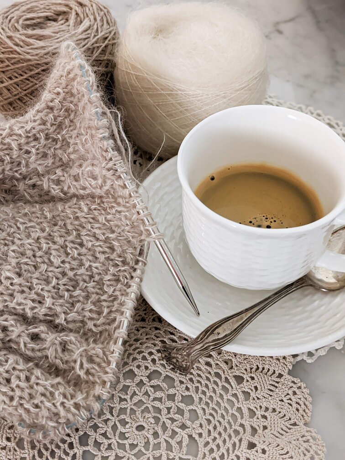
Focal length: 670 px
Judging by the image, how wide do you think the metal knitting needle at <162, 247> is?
0.5 cm
